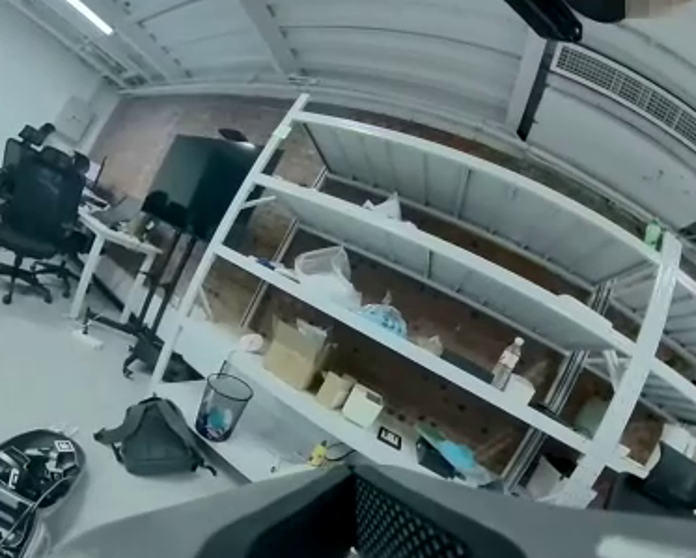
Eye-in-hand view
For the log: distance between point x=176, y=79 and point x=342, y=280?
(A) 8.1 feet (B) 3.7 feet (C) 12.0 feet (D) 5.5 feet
(C) 12.0 feet

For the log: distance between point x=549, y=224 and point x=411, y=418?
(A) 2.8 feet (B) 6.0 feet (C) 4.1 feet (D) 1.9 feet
(C) 4.1 feet

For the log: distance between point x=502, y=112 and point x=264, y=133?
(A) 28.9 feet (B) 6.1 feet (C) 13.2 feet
(B) 6.1 feet

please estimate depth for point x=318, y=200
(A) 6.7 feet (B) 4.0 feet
(B) 4.0 feet

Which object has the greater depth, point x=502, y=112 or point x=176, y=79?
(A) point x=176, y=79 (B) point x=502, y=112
(A) point x=176, y=79

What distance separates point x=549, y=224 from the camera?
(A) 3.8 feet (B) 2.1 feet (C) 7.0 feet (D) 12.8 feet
(A) 3.8 feet

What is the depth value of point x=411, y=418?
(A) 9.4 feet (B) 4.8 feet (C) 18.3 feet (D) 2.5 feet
(B) 4.8 feet

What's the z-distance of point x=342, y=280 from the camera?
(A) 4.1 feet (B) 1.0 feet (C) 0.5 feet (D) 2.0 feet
(A) 4.1 feet

